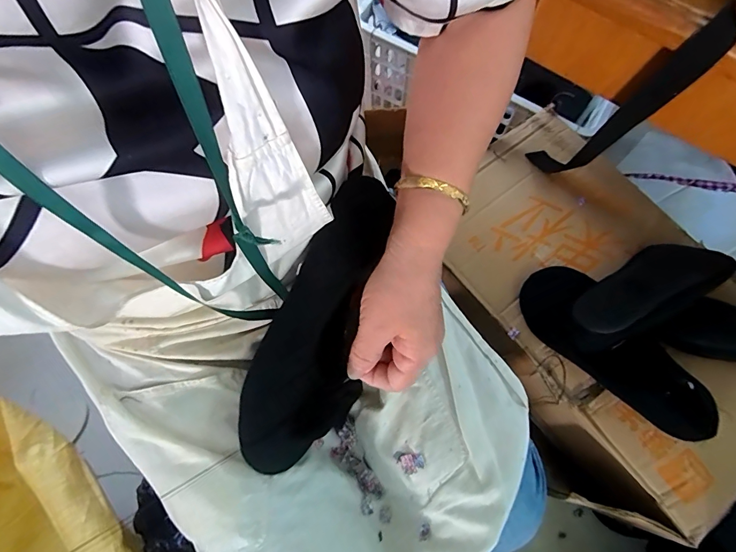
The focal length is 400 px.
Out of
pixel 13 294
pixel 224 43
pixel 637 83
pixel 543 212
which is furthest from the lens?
pixel 543 212

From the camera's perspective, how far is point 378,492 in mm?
394

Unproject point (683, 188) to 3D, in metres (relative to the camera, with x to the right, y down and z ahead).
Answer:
(0.640, -0.177, 0.801)

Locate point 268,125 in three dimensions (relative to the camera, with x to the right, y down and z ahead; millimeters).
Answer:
(-46, -70, 191)

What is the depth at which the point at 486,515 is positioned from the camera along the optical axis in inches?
12.40

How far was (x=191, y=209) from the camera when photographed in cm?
22.9

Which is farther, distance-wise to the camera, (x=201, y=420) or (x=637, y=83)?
(x=637, y=83)

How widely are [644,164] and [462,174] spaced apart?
86.2 centimetres

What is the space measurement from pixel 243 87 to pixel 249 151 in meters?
0.03

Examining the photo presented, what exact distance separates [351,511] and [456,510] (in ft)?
0.33

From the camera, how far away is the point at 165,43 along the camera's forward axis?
0.492ft

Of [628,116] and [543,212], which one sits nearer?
[628,116]

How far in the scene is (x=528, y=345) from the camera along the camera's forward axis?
0.54 meters

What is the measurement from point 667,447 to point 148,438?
22.81 inches

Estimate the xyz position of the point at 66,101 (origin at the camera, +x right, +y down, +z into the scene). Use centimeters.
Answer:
(-13.1, -7.6, 17.9)

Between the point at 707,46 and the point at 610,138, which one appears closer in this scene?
the point at 707,46

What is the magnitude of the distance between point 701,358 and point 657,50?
13.62 inches

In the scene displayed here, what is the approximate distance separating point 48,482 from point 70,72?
558 mm

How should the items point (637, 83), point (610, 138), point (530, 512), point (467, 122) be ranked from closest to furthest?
point (467, 122)
point (530, 512)
point (637, 83)
point (610, 138)

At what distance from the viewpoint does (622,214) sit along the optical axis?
1.880ft

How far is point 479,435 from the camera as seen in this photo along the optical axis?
341 millimetres

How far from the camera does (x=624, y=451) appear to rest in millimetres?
498

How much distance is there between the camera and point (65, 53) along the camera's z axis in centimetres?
15.4
